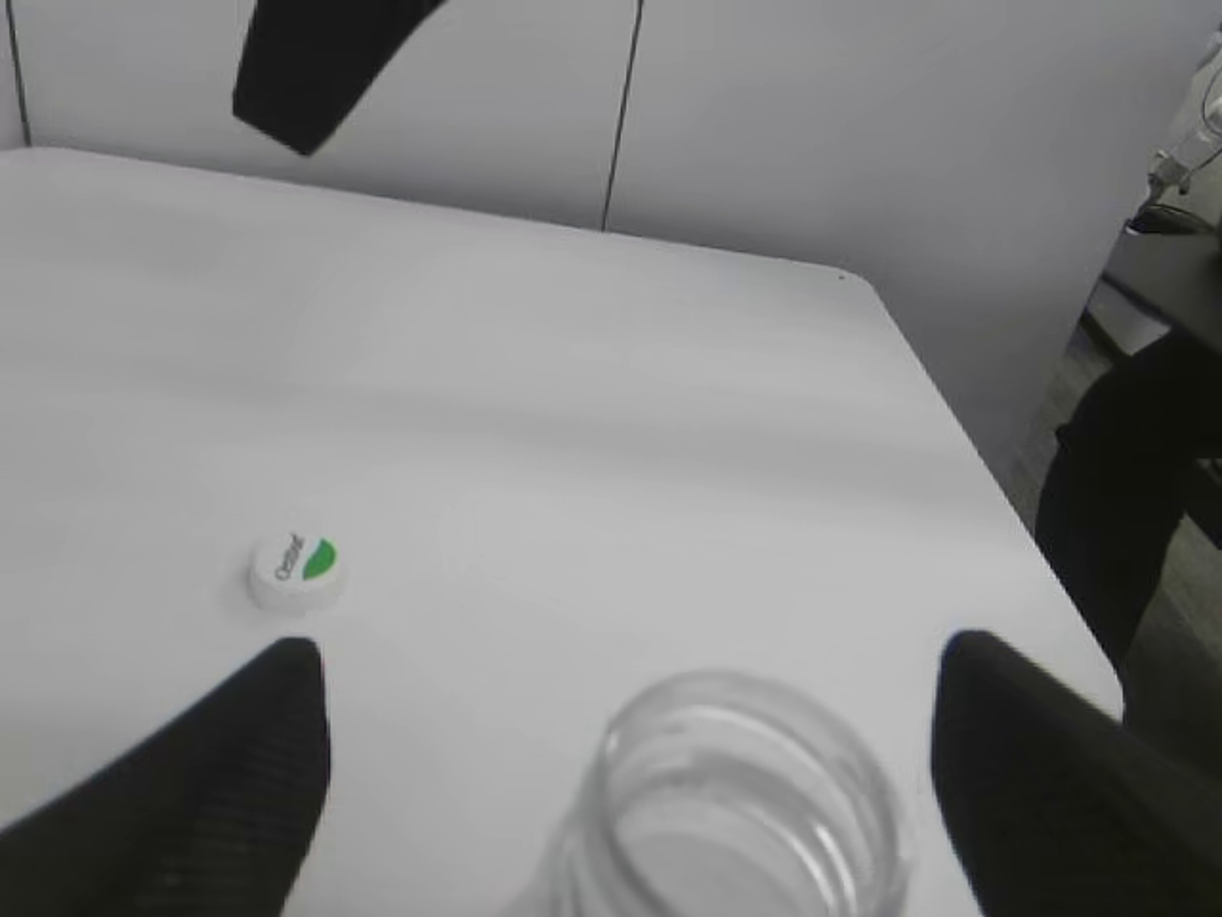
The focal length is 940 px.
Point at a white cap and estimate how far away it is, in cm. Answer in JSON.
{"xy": [298, 572], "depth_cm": 30.9}
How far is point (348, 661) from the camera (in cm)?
30.5
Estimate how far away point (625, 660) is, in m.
0.326
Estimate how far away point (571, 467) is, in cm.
41.6
